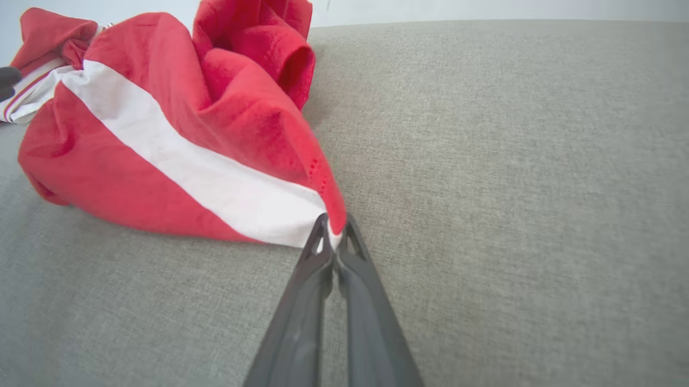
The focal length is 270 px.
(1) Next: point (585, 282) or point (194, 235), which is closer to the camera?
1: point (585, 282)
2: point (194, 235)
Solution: 1: point (585, 282)
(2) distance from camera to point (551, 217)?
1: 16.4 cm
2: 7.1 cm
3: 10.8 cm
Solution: 3: 10.8 cm
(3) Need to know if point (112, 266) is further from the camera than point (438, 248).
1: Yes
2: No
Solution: 1: Yes
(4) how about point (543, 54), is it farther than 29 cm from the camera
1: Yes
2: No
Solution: 2: No
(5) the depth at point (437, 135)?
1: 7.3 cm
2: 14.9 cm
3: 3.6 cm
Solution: 2: 14.9 cm
